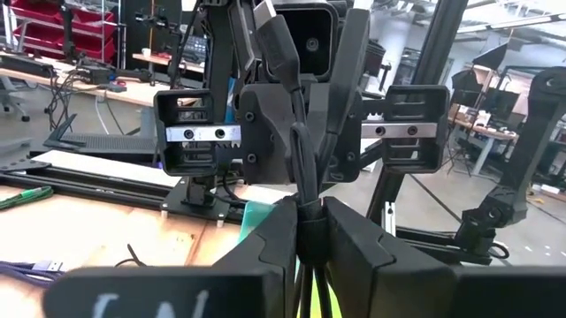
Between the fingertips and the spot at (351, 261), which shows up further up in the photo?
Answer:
The fingertips.
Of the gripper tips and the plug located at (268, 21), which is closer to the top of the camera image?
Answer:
The plug located at (268, 21).
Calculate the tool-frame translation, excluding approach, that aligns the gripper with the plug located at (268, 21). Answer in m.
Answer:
0.017m to the left / 0.069m up.
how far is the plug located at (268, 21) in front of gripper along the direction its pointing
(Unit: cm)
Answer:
Roughly 2.6cm.
